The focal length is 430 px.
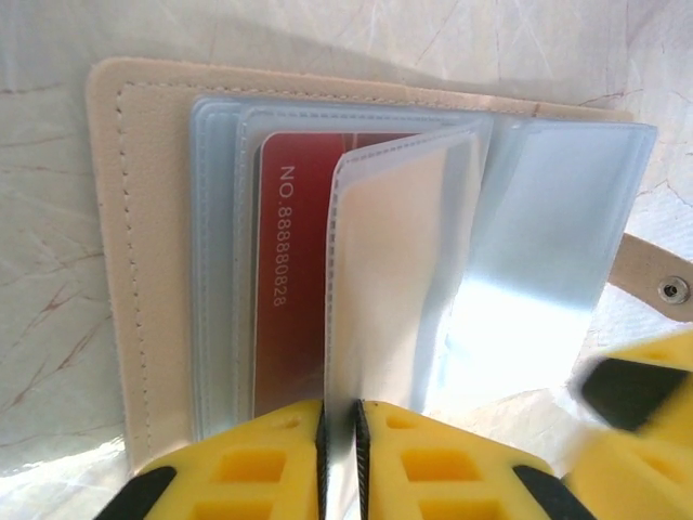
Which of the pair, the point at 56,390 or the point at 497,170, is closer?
the point at 56,390

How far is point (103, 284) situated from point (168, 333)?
0.016 m

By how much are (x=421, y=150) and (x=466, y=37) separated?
28mm

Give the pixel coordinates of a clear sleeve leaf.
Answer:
(390, 282)

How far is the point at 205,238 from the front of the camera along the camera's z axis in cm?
7.6

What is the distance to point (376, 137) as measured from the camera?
8.4 centimetres

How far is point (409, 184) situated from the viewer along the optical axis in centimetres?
9.4

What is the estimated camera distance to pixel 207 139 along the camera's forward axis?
6.8cm

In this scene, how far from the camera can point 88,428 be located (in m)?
0.082

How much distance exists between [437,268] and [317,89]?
0.058 m

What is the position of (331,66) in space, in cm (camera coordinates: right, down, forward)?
(-0.2, -3.6, 7.9)

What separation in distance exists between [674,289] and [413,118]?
0.127 metres

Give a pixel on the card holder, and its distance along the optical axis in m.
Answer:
[153,272], 0.076 m

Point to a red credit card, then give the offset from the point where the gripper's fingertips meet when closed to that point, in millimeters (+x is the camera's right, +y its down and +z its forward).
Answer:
(287,294), offset (-11, -29, -8)

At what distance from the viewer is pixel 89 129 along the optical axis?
6.2 centimetres

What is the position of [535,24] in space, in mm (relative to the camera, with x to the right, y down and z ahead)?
(49, -59, 105)

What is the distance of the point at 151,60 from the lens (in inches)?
2.45

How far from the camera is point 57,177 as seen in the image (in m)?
0.062

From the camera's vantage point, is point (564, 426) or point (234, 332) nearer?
point (234, 332)

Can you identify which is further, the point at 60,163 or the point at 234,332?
the point at 234,332
